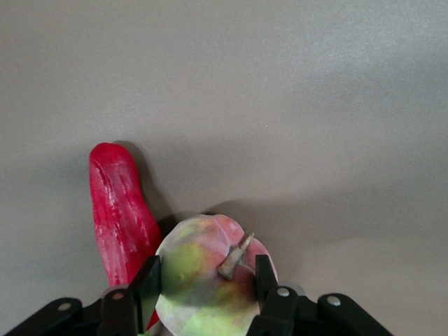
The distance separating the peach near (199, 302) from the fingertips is 0.033 meters.
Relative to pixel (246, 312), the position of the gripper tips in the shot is higher.
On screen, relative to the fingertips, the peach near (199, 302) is lower.
